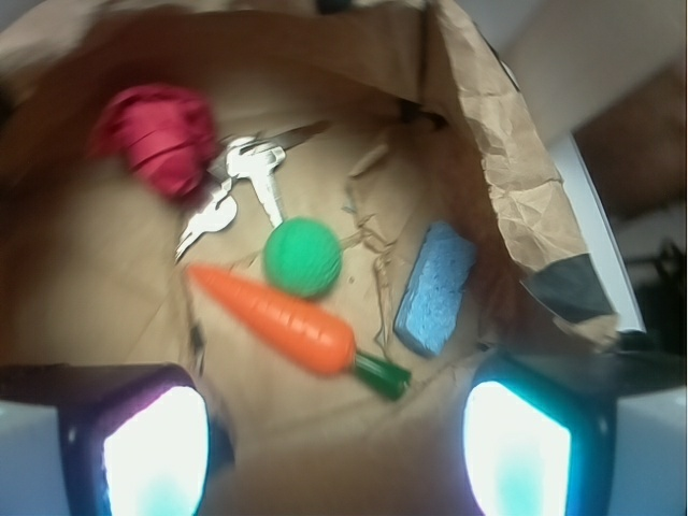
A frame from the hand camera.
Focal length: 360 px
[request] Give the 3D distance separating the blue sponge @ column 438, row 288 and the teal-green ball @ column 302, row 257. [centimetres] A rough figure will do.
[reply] Roughly 8 cm.
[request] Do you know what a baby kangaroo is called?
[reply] A joey
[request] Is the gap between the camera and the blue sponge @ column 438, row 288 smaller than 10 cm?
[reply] No.
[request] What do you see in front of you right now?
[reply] I see an orange carrot with a green top, a green ball, a blue sponge-like block, some silver keys and a bunched-up red cloth lying on creased brown paper, with my gripper's glowing tips in the foreground.
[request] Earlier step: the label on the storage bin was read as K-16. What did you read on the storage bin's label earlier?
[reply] K-16
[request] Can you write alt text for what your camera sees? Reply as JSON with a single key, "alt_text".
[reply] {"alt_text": "A toy carrot, a green ball, a blue sponge-like block, silver keys and a crumpled red cloth on brown paper, with two glowing gripper tips at the bottom."}
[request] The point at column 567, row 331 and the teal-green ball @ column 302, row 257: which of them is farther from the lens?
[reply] The teal-green ball @ column 302, row 257.
